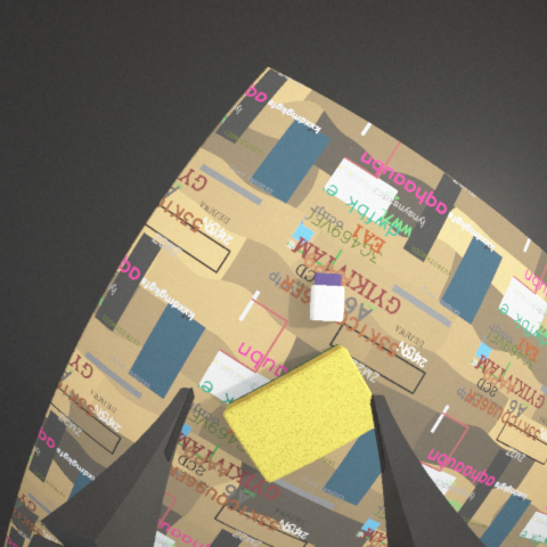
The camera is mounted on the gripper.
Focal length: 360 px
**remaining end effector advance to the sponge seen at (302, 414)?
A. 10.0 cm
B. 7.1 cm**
A

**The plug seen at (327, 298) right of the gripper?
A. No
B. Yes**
B

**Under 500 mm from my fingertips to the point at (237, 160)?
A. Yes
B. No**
A

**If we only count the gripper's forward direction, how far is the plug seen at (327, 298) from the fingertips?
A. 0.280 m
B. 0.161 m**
B

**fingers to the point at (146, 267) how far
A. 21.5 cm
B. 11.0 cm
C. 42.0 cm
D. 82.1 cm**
A

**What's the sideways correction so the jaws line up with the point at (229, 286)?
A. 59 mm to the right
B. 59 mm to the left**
B

